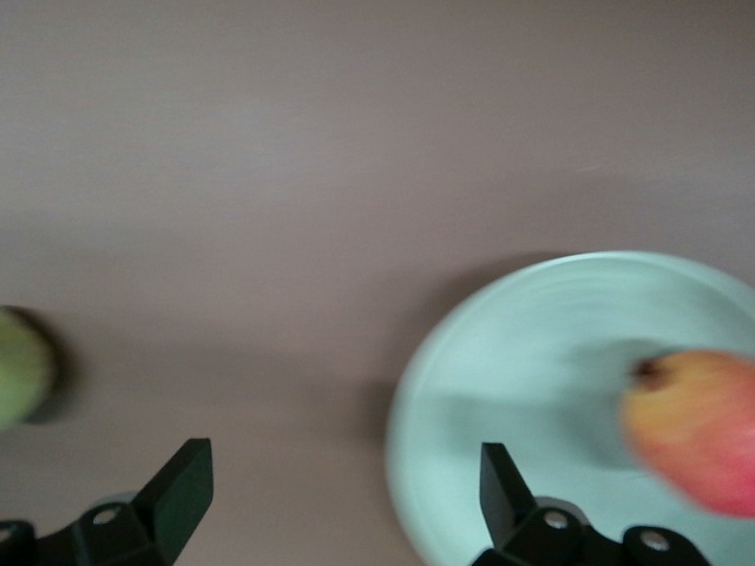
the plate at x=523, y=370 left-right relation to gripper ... right
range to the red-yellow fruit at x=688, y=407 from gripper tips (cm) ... 16
